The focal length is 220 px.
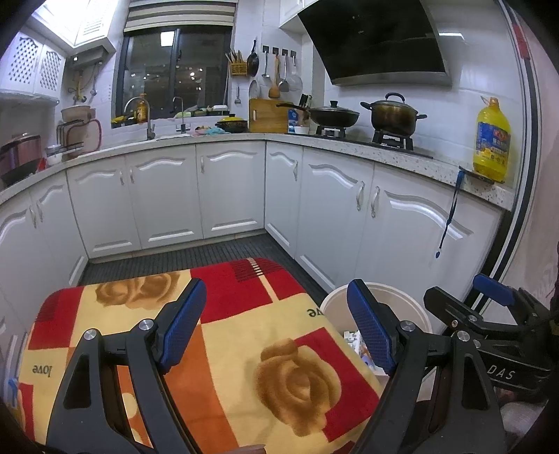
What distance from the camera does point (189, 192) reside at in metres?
1.294

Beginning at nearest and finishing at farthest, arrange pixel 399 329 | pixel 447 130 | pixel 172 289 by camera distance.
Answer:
pixel 399 329 < pixel 172 289 < pixel 447 130

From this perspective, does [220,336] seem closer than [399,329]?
No

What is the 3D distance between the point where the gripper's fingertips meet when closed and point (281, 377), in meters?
0.183

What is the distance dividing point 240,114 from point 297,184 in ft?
3.439

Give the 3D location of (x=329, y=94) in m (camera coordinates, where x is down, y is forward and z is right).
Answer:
(-1.084, 1.467, 0.427)

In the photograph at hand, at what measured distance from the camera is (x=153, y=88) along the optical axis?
1.376 metres

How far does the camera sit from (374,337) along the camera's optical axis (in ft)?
0.264

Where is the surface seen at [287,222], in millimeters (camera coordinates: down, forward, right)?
(-33, 1300, 63)

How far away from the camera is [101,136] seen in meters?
1.226

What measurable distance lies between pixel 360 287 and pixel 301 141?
96.8cm

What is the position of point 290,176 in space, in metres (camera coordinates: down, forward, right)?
(-0.284, 1.163, 0.078)

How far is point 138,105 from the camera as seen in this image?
1292mm

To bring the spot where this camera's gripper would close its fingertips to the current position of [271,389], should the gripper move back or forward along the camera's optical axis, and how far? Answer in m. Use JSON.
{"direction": "forward", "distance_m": 0.080}

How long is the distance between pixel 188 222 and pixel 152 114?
108.5 cm

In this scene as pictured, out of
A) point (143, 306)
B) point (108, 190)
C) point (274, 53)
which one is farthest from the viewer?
point (274, 53)

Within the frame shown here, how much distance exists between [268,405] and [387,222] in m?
0.625

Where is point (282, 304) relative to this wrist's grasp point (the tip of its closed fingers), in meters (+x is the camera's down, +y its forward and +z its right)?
(0.095, 0.219, 0.010)

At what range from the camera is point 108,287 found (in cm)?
33.4

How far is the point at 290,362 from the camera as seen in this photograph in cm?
24.8

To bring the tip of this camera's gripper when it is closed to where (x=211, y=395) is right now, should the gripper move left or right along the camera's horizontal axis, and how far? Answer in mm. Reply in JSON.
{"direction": "left", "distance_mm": 78}

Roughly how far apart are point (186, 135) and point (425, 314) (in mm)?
1533

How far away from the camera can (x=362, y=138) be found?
130.1 centimetres

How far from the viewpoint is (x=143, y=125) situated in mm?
1373

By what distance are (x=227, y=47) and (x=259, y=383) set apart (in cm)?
230.3

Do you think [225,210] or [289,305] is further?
[225,210]

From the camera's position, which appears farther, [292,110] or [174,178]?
[292,110]
